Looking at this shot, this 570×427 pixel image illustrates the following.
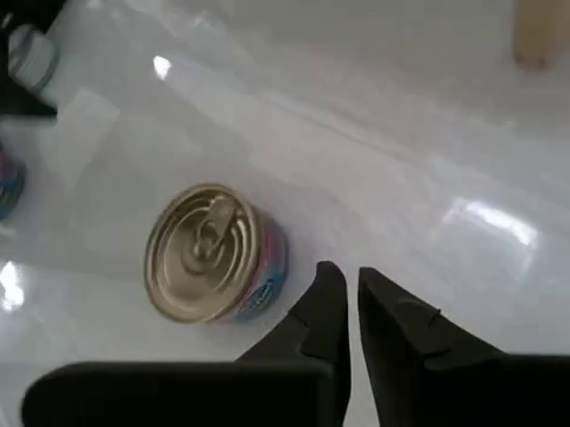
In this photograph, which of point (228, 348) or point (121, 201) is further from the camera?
point (121, 201)

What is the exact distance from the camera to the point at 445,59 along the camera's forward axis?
0.23 meters

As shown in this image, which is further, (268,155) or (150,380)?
(268,155)

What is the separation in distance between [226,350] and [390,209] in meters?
0.14

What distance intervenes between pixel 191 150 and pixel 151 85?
0.358ft

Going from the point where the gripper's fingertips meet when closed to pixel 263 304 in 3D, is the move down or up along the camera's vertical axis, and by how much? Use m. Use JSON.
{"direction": "down", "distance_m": 0.037}

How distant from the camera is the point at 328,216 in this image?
0.799ft

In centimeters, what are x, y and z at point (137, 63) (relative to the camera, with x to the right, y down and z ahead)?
(-15.5, -15.9, 41.8)

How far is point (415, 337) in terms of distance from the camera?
0.06m

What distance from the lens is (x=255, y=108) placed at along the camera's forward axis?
306 millimetres

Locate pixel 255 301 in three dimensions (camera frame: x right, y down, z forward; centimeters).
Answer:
(-1.7, 5.2, 22.8)

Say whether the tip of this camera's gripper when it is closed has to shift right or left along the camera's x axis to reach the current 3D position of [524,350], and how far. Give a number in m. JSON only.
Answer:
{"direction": "right", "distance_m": 0.091}

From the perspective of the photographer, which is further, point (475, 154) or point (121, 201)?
point (121, 201)

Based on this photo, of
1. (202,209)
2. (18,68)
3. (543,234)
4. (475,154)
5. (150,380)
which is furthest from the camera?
(18,68)

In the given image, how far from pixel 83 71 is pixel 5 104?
228 millimetres

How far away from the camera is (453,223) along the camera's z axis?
0.661ft

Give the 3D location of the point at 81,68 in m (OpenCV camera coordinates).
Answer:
(-0.243, -0.174, 0.479)

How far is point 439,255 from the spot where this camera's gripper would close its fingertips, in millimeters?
113

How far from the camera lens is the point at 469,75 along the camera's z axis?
221 mm

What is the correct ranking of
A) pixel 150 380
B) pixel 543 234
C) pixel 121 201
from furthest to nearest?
1. pixel 121 201
2. pixel 543 234
3. pixel 150 380

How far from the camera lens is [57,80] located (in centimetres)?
50.2

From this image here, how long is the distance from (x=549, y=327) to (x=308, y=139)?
0.595ft

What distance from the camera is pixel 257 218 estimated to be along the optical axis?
0.735 ft

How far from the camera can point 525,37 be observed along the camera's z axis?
0.19 m

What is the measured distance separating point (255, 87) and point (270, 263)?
0.519 ft

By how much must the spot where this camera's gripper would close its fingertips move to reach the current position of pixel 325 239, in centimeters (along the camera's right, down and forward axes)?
(0.7, -0.3, 13.2)

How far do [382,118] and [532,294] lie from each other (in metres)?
0.14
